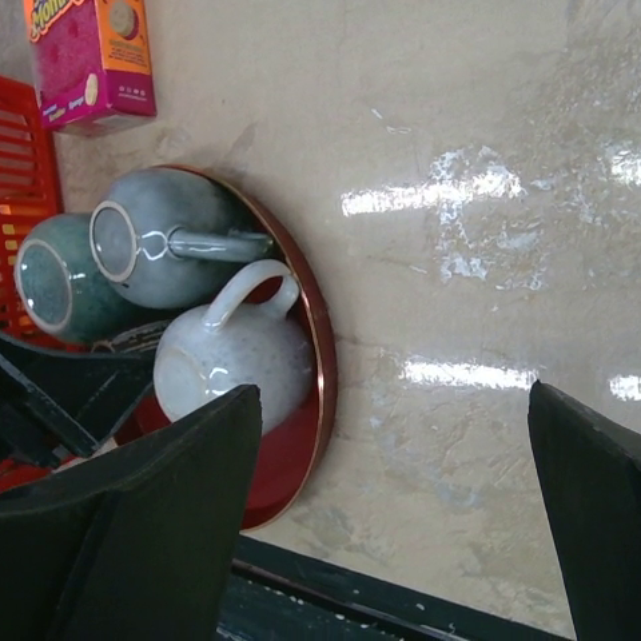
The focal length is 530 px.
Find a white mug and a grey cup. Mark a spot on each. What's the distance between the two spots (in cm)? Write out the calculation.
White mug: at (229, 343), depth: about 31.8 cm
Grey cup: at (171, 234), depth: about 32.5 cm
Difference across the image: about 7.8 cm
Depth difference = 32.5 - 31.8 = 0.7 cm
Straight-line distance = sqrt(difference across the image^2 + depth difference^2) = sqrt(7.8^2 + 0.7^2) = 7.8 cm
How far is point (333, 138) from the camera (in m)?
0.343
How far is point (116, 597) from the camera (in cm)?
7.4
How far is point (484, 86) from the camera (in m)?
0.285
